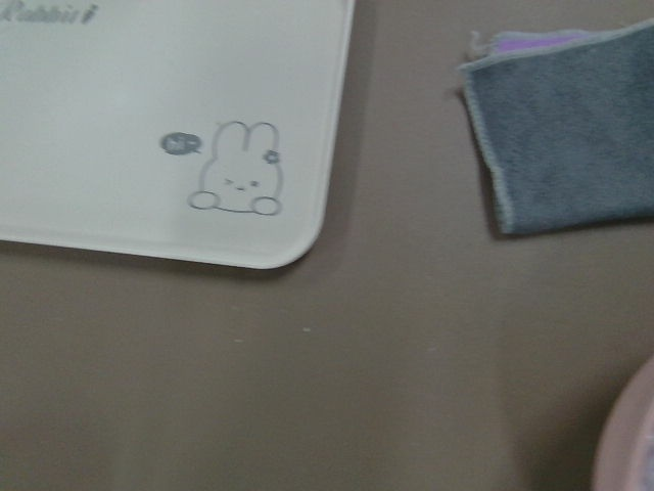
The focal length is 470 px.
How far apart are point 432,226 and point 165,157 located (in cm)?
18.1

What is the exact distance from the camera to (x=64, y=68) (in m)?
0.338

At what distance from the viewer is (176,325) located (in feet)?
0.959

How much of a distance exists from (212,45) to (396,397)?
0.265m

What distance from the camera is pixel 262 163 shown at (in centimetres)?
30.9

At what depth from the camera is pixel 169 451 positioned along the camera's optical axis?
27.7cm

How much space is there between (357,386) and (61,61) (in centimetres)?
30.5

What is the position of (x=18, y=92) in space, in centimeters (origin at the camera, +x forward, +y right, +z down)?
(33.6, -22.1, -10.8)

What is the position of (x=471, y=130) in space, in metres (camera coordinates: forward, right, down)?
(0.303, 0.092, -0.073)

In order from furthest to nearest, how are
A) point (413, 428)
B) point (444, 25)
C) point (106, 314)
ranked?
point (444, 25), point (106, 314), point (413, 428)

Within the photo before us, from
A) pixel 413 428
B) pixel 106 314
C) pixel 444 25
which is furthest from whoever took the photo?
pixel 444 25

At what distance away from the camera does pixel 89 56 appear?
1.109 ft

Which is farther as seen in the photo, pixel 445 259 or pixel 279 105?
pixel 279 105

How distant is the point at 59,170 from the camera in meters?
0.320

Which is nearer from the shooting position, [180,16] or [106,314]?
[106,314]

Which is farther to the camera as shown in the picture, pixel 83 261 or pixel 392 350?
pixel 83 261

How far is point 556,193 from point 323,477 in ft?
0.696

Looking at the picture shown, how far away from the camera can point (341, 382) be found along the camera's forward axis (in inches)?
10.93

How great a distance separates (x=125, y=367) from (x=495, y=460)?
0.732 ft

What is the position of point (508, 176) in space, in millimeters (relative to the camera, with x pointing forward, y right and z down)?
(283, 108, -40)

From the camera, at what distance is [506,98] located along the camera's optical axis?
297mm

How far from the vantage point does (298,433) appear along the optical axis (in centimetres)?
27.3

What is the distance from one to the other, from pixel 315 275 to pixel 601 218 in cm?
17.2
